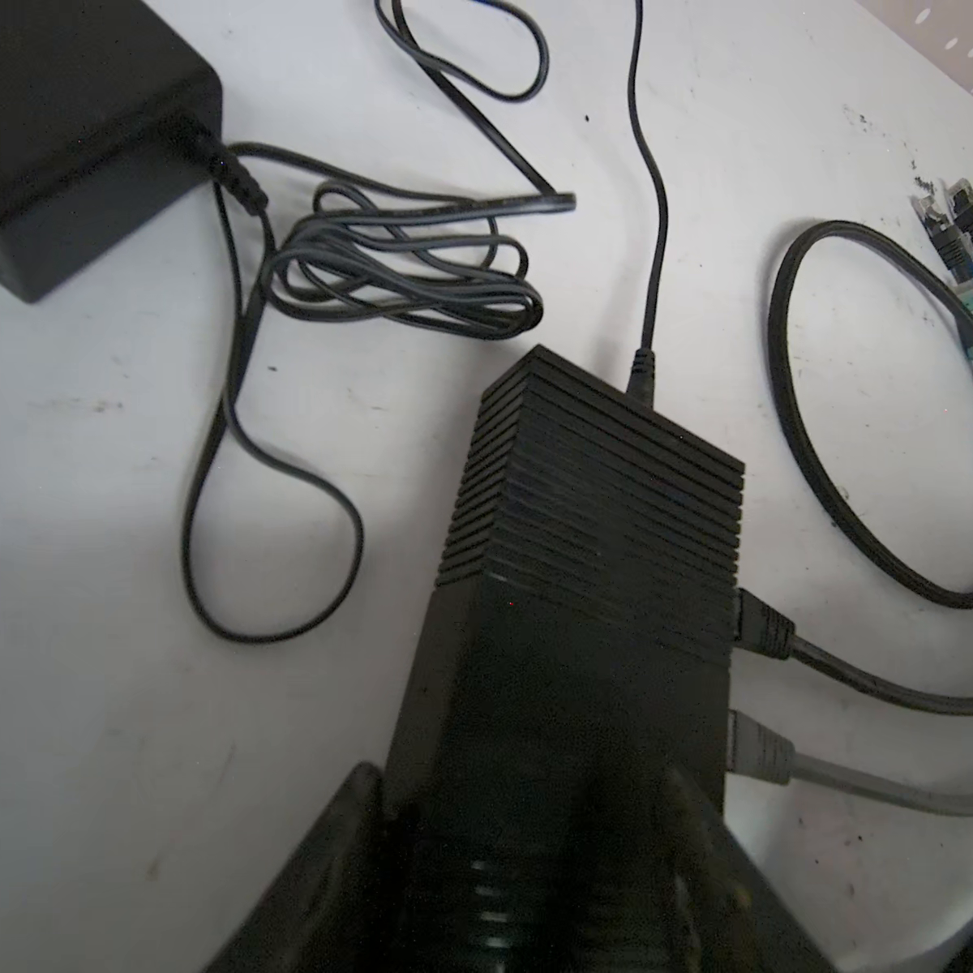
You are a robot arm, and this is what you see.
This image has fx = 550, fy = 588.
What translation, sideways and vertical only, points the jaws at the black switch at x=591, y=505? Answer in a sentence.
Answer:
The horizontal and vertical correction to target the black switch at x=591, y=505 is 1.6 centimetres right and 3.3 centimetres up.
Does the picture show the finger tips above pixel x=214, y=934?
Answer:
Yes.
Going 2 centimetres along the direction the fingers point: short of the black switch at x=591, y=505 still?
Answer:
Yes.
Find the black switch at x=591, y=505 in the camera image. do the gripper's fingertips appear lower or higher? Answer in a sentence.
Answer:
The gripper's fingertips are lower in the camera image.
